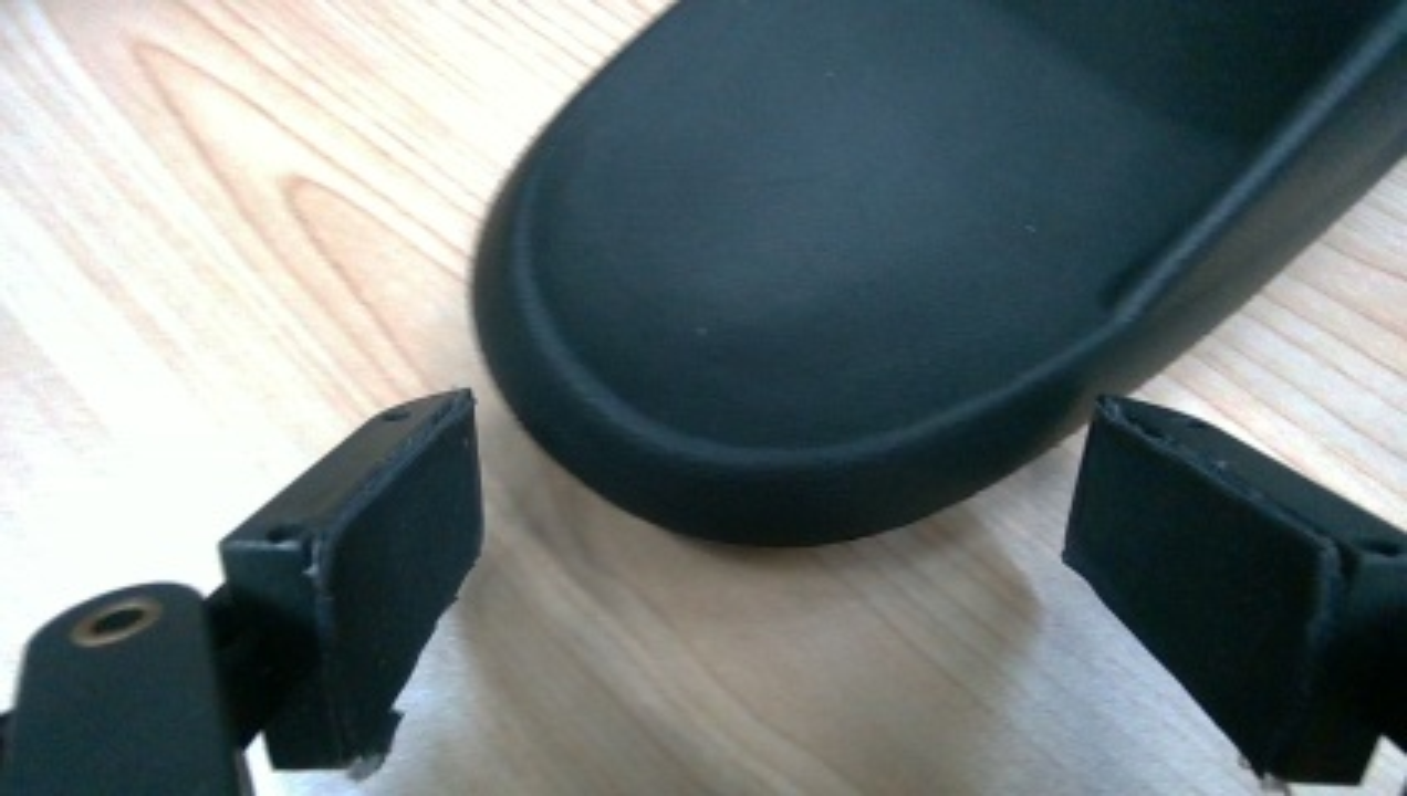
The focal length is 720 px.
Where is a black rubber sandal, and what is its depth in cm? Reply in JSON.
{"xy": [877, 223], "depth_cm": 10.5}
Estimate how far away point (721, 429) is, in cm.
9.0
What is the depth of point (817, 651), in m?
0.101
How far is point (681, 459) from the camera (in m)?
0.088
